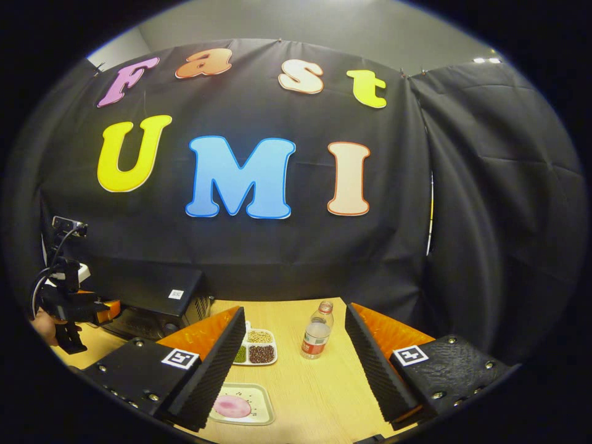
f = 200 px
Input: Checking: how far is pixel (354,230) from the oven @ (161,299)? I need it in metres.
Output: 0.604m
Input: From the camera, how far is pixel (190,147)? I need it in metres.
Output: 0.488m
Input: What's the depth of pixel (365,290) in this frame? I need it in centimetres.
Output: 69.3cm
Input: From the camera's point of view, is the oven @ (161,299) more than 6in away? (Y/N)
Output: Y
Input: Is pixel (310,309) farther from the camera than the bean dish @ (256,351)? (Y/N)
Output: Y
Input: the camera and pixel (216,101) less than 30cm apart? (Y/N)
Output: N
